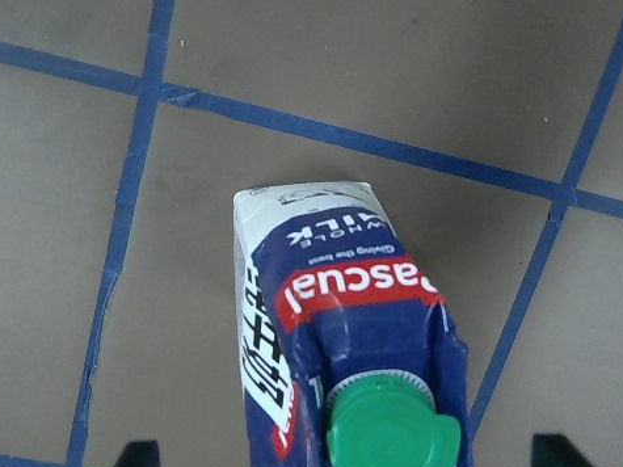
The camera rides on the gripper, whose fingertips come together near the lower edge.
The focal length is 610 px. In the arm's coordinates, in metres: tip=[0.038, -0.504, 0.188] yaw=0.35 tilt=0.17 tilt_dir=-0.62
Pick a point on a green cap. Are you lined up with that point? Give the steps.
Green cap: pixel (391, 444)
Spot straight below the gripper: (341, 452)
Error right in the picture ≈ 0.012 m
Error up in the picture ≈ 0.004 m
Picture right, in the arm's axes = (cos(yaw), sin(yaw)) = (cos(0.35), sin(0.35)) = (0.939, 0.343)
Picture up, in the arm's axes = (-sin(yaw), cos(yaw)) = (-0.343, 0.939)
Move = error right × picture right + error up × picture up = 0.012 × (0.939, 0.343) + 0.004 × (-0.343, 0.939) = (0.010, 0.008) m
Target = tip + move = (0.038, -0.504) + (0.010, 0.008) = (0.048, -0.496) m
Distance to move = √(0.010² + 0.008²) = 0.013 m
Lined up (within 0.02 m)? 0.013 < 0.02, so yes
